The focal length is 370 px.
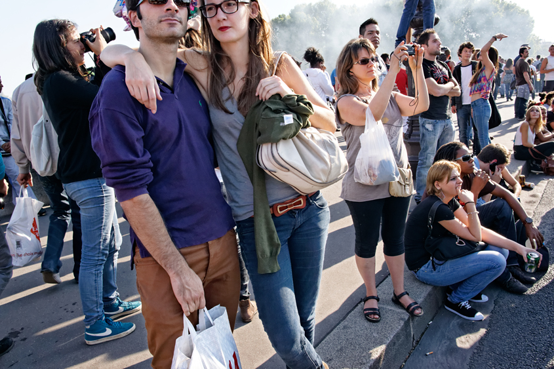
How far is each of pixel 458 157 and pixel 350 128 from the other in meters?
1.72

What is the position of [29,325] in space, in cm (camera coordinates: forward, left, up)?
(302, 204, -116)

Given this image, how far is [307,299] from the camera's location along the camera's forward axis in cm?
186

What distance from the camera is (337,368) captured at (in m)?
2.22

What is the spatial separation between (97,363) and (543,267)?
12.8 feet

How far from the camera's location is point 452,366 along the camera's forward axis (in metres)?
2.48

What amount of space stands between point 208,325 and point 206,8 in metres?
1.40

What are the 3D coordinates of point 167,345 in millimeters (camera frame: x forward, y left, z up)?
(1536, 459, -673)

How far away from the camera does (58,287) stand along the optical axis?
3604 millimetres

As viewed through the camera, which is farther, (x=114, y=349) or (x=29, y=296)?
(x=29, y=296)

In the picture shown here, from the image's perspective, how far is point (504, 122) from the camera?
11.1 metres

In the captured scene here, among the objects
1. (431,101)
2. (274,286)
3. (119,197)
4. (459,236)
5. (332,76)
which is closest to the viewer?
(119,197)

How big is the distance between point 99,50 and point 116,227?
1.40m

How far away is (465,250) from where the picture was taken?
307 centimetres

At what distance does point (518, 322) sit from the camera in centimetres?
288

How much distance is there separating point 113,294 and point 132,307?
8.1 inches

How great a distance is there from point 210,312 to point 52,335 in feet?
6.74

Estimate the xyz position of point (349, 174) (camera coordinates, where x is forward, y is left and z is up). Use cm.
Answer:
(277, -55, 7)

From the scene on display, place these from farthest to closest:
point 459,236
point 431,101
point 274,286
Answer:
point 431,101
point 459,236
point 274,286

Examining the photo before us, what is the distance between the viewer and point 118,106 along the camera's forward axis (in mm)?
1349

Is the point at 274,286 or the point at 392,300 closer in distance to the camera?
the point at 274,286

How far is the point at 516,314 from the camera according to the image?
298cm

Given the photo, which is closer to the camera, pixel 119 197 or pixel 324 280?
pixel 119 197
